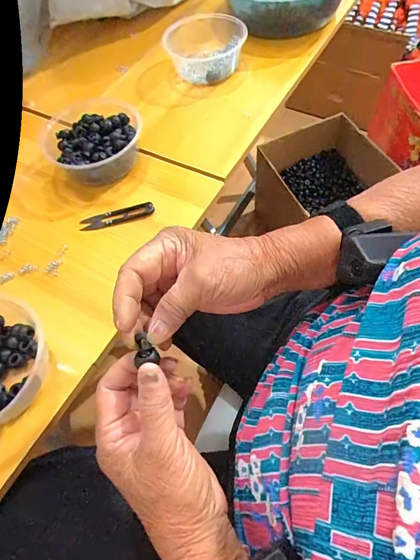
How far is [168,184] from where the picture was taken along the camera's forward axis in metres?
0.517

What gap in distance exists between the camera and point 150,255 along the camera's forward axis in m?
0.253

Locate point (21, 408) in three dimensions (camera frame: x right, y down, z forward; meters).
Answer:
(-0.192, 0.131, 0.368)

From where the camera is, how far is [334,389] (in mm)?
220

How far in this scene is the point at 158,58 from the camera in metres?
0.655

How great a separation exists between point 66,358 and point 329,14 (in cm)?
73.1

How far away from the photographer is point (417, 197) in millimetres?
271

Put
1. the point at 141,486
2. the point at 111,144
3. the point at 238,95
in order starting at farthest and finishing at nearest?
the point at 238,95
the point at 111,144
the point at 141,486

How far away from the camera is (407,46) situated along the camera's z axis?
1.020m

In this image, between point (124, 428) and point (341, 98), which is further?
point (341, 98)

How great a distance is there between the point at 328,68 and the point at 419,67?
1.077ft

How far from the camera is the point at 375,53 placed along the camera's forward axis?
42.23 inches

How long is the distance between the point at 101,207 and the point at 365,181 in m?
0.762

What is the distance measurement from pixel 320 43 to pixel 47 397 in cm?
73.6

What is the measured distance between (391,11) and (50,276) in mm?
1203

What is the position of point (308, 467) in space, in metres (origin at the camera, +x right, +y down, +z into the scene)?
(0.057, 0.109, 0.211)

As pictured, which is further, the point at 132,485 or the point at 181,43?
the point at 181,43

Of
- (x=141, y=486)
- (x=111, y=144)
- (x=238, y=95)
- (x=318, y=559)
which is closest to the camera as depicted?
(x=318, y=559)

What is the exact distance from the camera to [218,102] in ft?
1.966

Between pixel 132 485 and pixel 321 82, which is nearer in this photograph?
pixel 132 485

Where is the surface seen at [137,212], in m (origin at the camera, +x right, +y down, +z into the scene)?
(-0.099, -0.091, 0.491)

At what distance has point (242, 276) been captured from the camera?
0.253 m

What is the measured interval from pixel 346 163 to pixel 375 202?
0.774 metres
